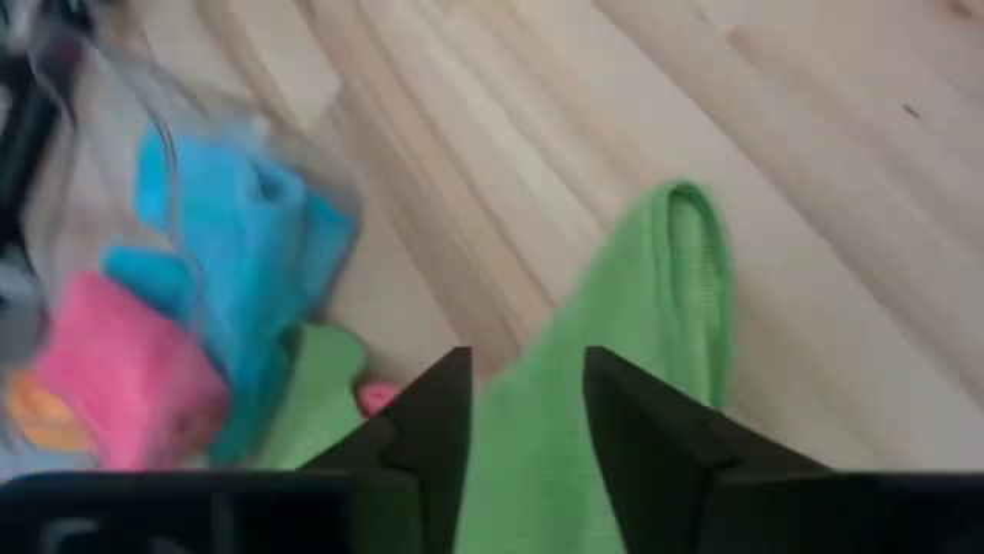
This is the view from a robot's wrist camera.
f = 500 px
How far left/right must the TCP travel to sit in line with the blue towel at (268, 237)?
11.8cm to the left
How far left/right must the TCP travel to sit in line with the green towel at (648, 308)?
4.7cm to the right
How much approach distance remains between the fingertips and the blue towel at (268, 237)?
approx. 13.8cm
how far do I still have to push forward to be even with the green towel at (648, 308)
approx. 6.8cm
